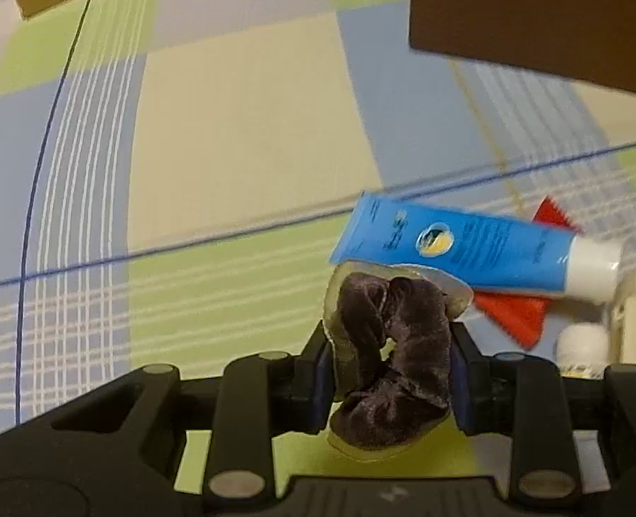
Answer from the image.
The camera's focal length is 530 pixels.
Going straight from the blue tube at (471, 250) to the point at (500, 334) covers 4 centimeters.
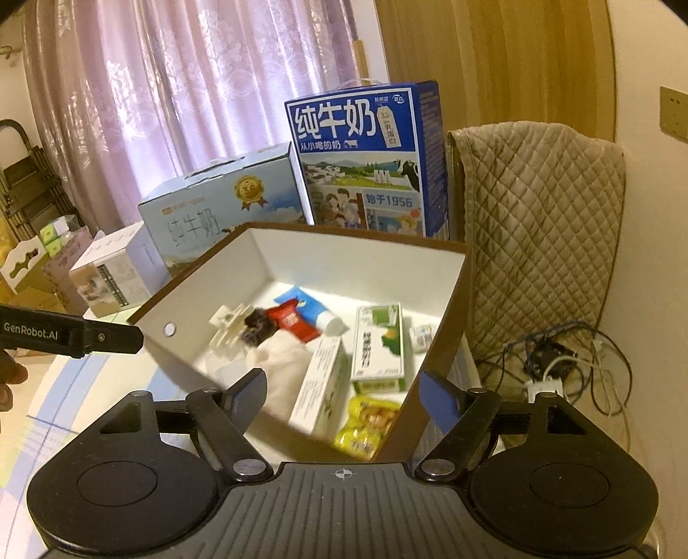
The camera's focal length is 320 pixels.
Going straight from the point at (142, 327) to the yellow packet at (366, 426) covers 30 centimeters.
